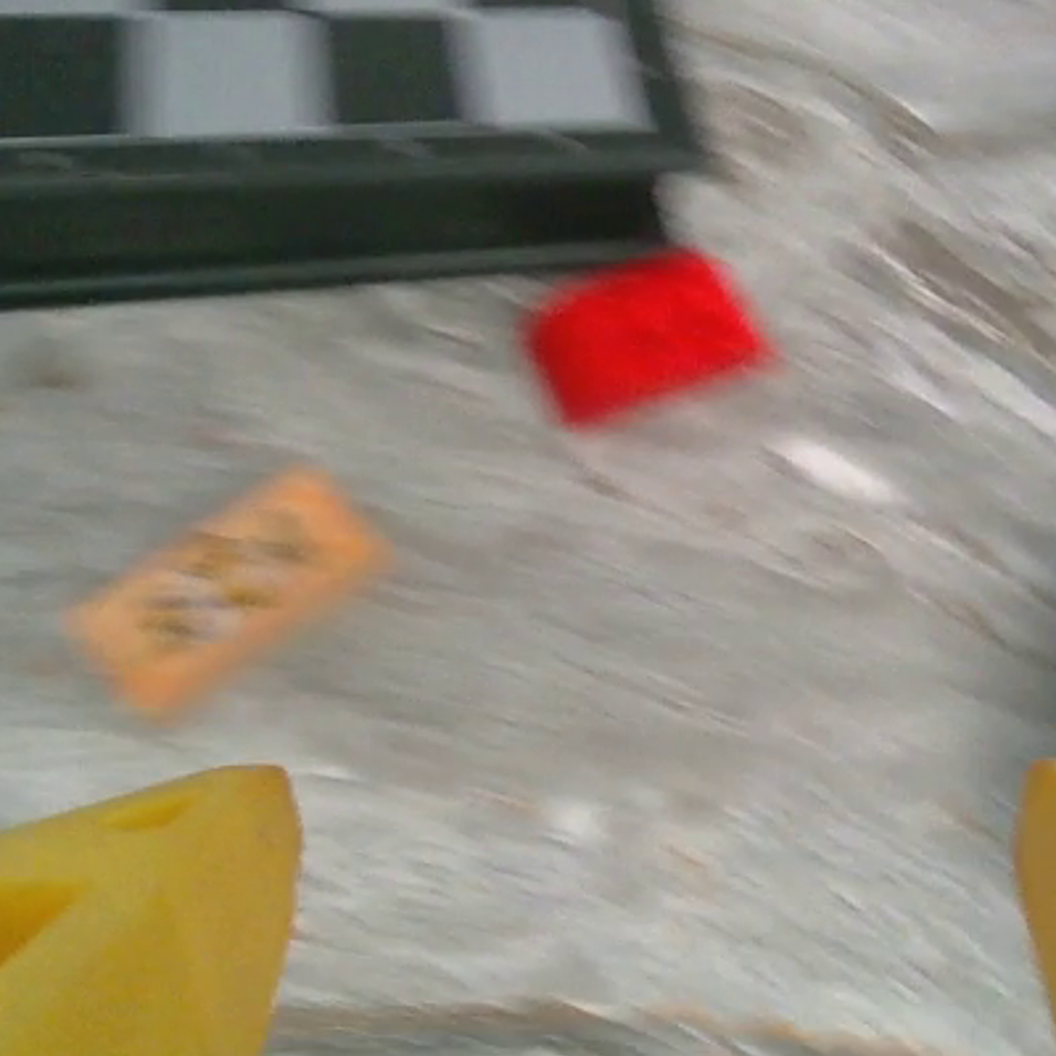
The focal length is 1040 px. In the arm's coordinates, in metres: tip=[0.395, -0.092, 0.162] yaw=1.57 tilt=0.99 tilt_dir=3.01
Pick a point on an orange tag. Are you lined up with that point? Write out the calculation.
Orange tag: pixel (223, 582)
Going straight down, the gripper lands at: (519, 947)
Gap right in the image ≈ -0.070 m
Gap up in the image ≈ 0.069 m
Image right, in the arm's axes = (cos(yaw), sin(yaw)) = (cos(1.57), sin(1.57)) = (0.001, 1.000)
Image up, in the arm's axes = (-sin(yaw), cos(yaw)) = (-1.000, 0.001)
Move = gap right × image right + gap up × image up = -0.070 × (0.001, 1.000) + 0.069 × (-1.000, 0.001) = (-0.069, -0.070) m
New position = tip + move = (0.395, -0.092) + (-0.069, -0.070) = (0.326, -0.162) m
Length of the move = √((-0.069)² + (-0.070)²) = 0.098 m
Lined up (within 0.02 m)? 0.098 ≥ 0.02, so no
